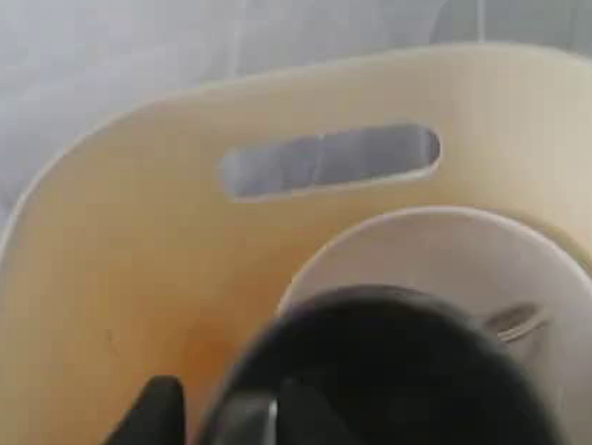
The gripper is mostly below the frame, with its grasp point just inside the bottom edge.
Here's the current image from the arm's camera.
(1) For alignment with the small white saucer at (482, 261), would you move the gripper left or right? Reply in plain English.
Solution: Compared with the jaws, the small white saucer is off to the right.
(2) What's the camera depth reading for the small white saucer? Reply in plain English.
Solution: The small white saucer appears at a camera distance of 24.3 centimeters.
